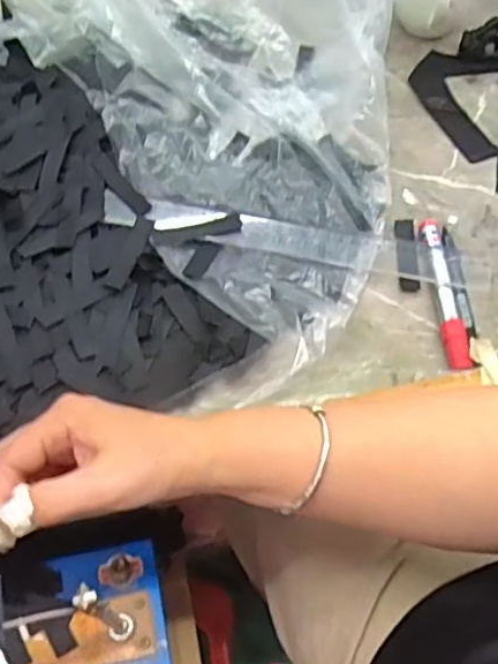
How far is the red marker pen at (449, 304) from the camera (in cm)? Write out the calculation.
Edge pixels: (432, 219), (466, 369)
Physical size across the line of sight ≈ 11.4 cm
Apparent size = sqrt((466 - 432)^2 + (369 - 219)^2) = 154 px
Focal length ≈ 680 px
Depth = focal length * physical size / apparent size = 680 * 11.4 / 154 = 50.3 cm
